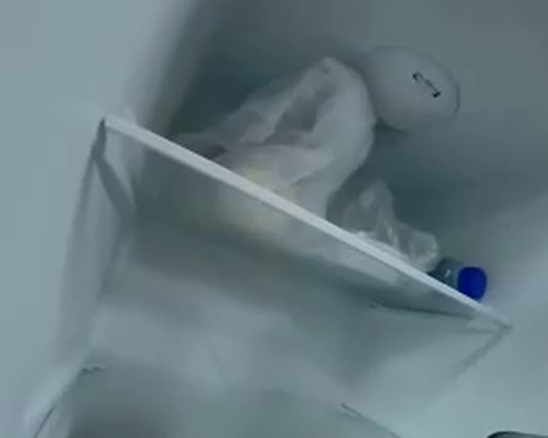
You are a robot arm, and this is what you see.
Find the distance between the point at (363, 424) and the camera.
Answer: 424 mm.
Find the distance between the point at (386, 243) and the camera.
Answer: 302 mm.
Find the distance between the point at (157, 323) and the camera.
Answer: 431 mm.
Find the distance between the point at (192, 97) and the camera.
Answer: 414 mm.
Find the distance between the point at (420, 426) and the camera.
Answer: 331 mm.
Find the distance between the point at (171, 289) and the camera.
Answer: 445 mm.
